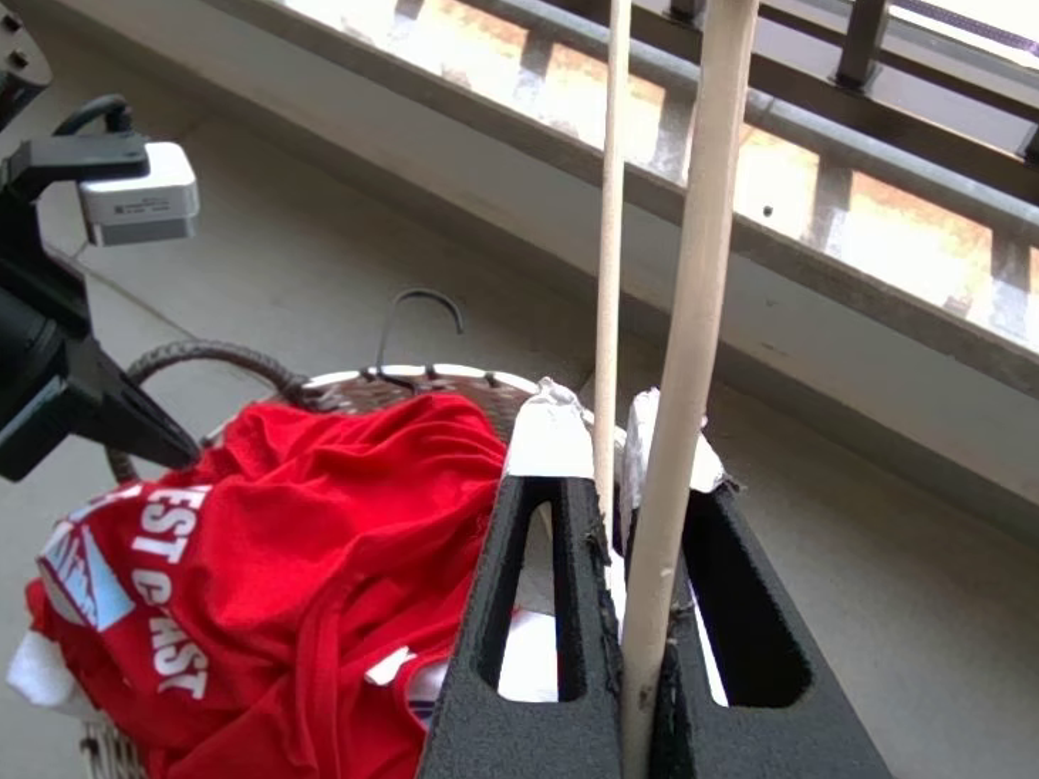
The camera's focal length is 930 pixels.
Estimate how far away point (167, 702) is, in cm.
43.1
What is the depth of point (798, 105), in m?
0.614
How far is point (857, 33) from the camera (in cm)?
55.5
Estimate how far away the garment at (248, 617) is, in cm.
43.1
